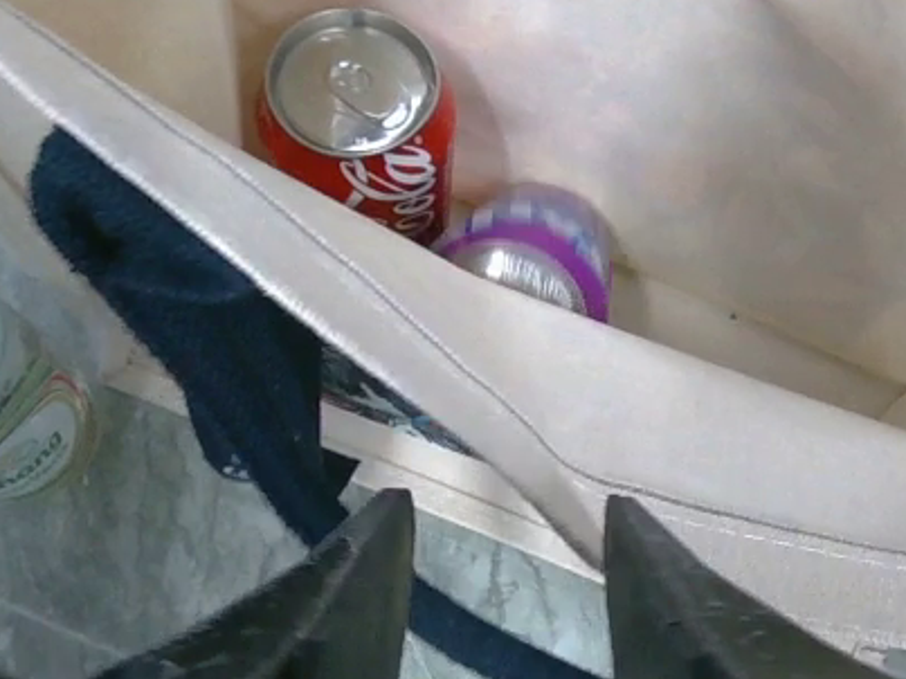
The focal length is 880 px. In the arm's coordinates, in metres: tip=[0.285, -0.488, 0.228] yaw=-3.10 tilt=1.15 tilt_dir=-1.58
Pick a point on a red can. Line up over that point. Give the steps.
Red can: pixel (356, 109)
Going straight down, the gripper lands at: (474, 595)
Gap right in the image ≈ -0.044 m
Gap up in the image ≈ 0.141 m
Image right, in the arm's axes = (cos(yaw), sin(yaw)) = (cos(-3.10), sin(-3.10)) = (-0.999, -0.042)
Image up, in the arm's axes = (-sin(yaw), cos(yaw)) = (0.042, -0.999)
Move = gap right · image right + gap up · image up = -0.044 · (-0.999, -0.042) + 0.141 · (0.042, -0.999) = (0.050, -0.139) m
Target = tip + move = (0.285, -0.488) + (0.050, -0.139) = (0.335, -0.627) m
Distance to move = √(0.050² + (-0.139)²) = 0.148 m
Already lined up (within 0.02 m)? 0.148 ≥ 0.02, so no
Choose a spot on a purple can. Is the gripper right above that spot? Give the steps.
Purple can: pixel (531, 248)
Going straight down, the gripper lands at: (474, 595)
Gap right in the image ≈ 0.011 m
Gap up in the image ≈ 0.099 m
Image right, in the arm's axes = (cos(yaw), sin(yaw)) = (cos(-3.10), sin(-3.10)) = (-0.999, -0.042)
Image up, in the arm's axes = (-sin(yaw), cos(yaw)) = (0.042, -0.999)
Move = gap right · image right + gap up · image up = 0.011 · (-0.999, -0.042) + 0.099 · (0.042, -0.999) = (-0.007, -0.099) m
Target = tip + move = (0.285, -0.488) + (-0.007, -0.099) = (0.278, -0.587) m
Distance to move = √((-0.007)² + (-0.099)²) = 0.099 m
Lined up (within 0.02 m)? 0.099 ≥ 0.02, so no
